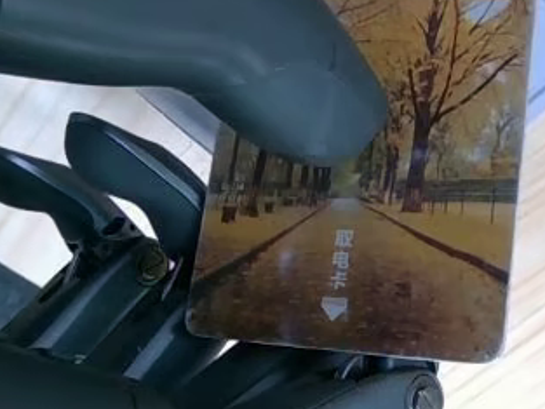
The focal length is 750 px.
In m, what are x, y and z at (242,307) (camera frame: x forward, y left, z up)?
(0.131, 0.005, -0.018)

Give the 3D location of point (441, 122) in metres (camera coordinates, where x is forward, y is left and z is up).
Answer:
(0.121, -0.028, 0.013)

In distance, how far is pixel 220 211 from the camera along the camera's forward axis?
0.446ft

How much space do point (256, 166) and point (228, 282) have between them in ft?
0.069

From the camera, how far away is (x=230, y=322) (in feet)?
0.433

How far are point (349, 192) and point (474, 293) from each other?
27 millimetres

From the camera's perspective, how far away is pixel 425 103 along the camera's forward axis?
123 millimetres

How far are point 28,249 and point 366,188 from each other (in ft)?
0.416

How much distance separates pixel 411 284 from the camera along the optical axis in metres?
0.120

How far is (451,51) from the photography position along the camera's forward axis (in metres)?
0.122

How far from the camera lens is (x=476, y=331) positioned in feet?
0.376

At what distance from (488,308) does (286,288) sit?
0.034m

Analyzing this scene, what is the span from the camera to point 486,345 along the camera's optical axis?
4.48 inches

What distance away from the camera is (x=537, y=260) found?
8.62 inches

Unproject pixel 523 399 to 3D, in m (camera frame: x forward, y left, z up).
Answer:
(0.246, -0.086, -0.067)

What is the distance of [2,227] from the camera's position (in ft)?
0.709
